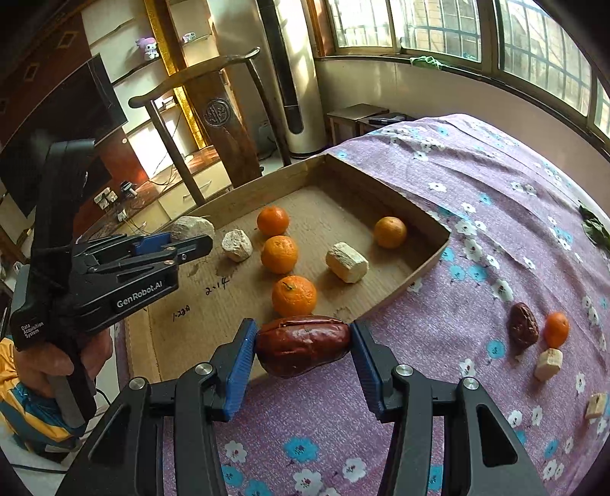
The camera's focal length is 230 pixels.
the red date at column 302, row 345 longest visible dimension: 4.6 centimeters
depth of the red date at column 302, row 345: 10.0 centimeters
